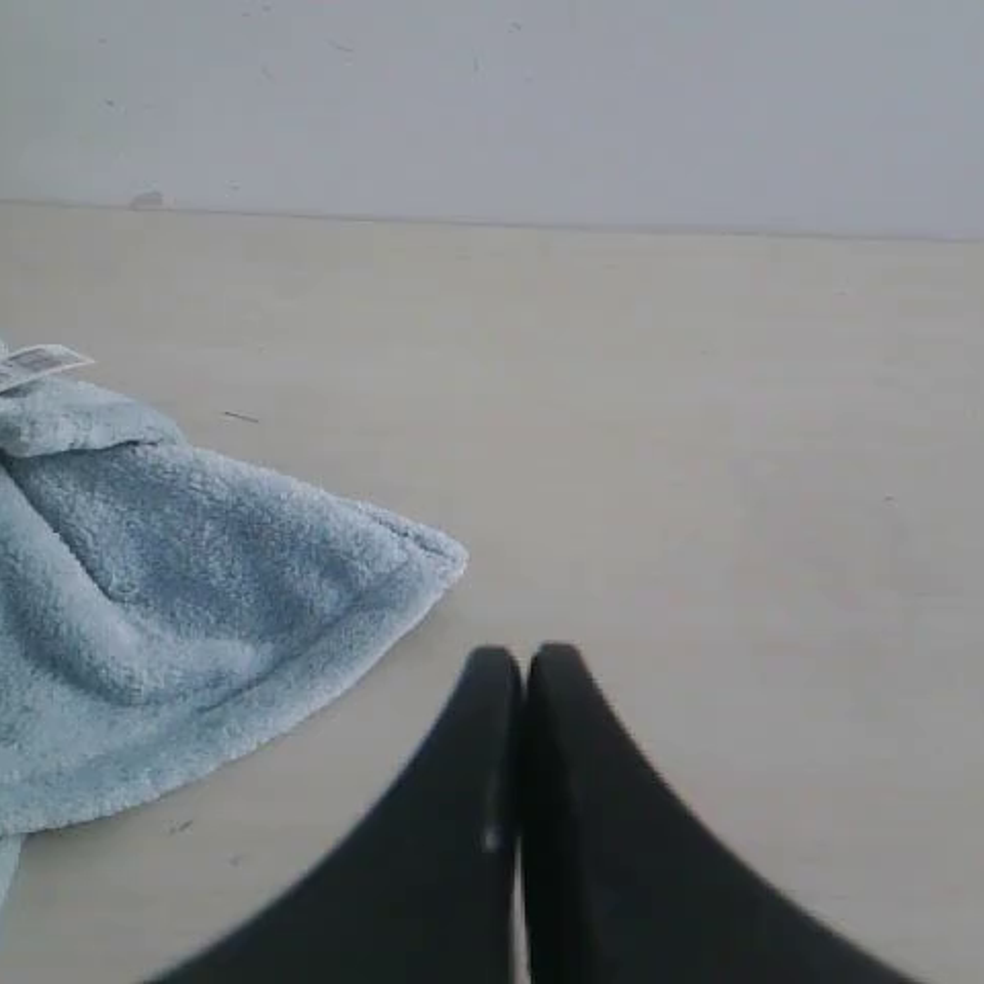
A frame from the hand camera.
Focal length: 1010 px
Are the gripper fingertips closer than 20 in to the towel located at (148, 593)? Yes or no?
yes
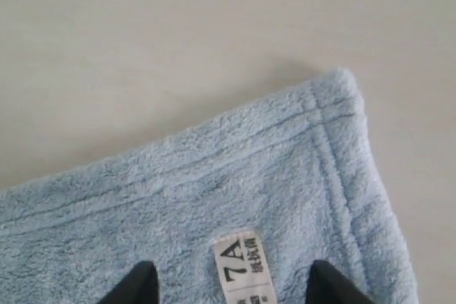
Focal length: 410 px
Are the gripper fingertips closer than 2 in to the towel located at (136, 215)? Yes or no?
no
